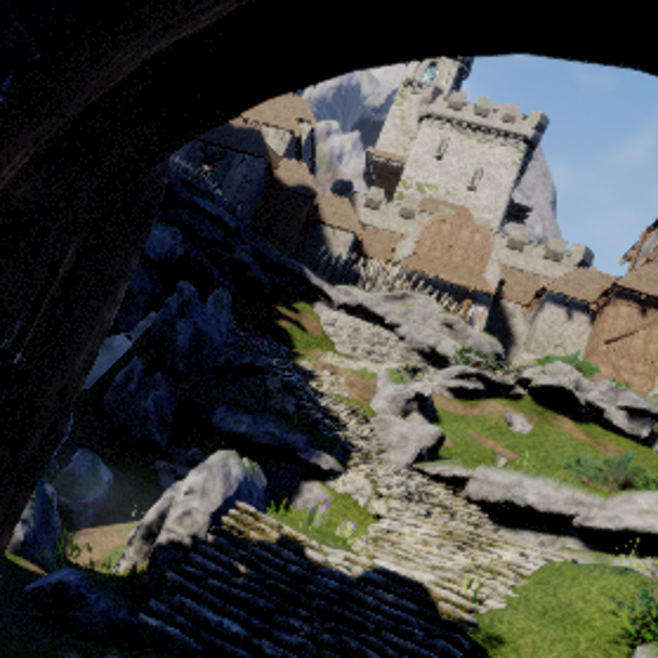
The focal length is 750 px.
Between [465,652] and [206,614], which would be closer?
[206,614]

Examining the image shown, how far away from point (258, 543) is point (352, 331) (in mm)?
26956

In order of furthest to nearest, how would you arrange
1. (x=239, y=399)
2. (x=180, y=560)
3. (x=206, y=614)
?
(x=239, y=399) → (x=180, y=560) → (x=206, y=614)

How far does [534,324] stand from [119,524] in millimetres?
37002

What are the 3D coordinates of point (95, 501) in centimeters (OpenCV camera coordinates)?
(-564, 414, 1737)

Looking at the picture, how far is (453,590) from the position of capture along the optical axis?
49.8ft

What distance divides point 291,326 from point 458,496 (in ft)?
51.3

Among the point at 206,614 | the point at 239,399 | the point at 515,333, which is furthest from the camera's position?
the point at 515,333

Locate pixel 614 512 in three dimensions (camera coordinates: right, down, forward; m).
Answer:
(6.56, 4.41, 19.81)

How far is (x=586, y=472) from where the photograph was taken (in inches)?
851

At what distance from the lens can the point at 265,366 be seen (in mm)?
25324

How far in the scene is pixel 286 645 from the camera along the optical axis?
9797mm

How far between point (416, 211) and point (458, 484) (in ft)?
148

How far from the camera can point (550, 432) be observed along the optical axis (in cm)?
3041

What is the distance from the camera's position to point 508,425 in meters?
30.0

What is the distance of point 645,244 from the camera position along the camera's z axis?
5763 centimetres

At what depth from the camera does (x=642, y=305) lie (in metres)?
45.5

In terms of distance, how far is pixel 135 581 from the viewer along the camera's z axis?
1102cm

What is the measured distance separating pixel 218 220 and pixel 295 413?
14061mm

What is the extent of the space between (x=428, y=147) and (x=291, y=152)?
83.1ft

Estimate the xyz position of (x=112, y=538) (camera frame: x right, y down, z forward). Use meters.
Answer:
(-4.87, 4.68, 16.19)

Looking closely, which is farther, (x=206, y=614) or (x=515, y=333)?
(x=515, y=333)

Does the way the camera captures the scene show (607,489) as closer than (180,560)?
No
